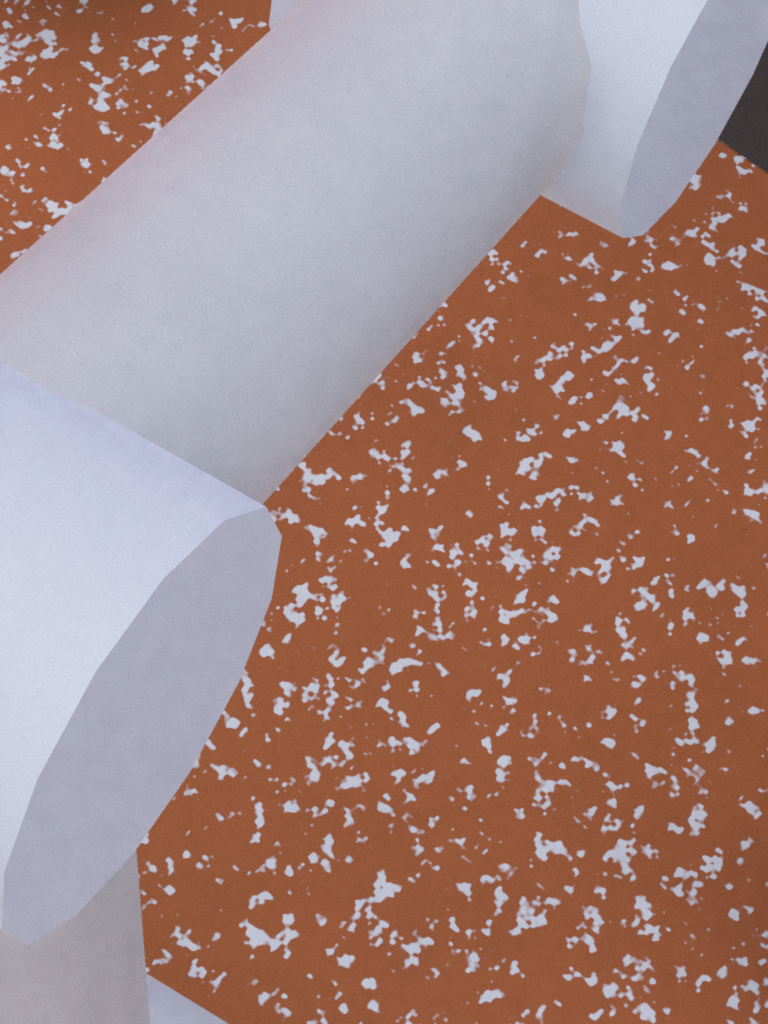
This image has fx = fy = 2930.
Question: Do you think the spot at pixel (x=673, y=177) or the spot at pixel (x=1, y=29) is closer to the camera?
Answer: The spot at pixel (x=673, y=177)

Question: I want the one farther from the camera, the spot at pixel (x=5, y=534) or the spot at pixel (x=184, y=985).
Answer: The spot at pixel (x=184, y=985)

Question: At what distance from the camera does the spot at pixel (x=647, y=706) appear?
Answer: 103.5 centimeters

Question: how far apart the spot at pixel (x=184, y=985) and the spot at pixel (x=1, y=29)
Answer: 40.4 centimeters

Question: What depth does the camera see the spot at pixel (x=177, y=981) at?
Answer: 98.7 centimeters

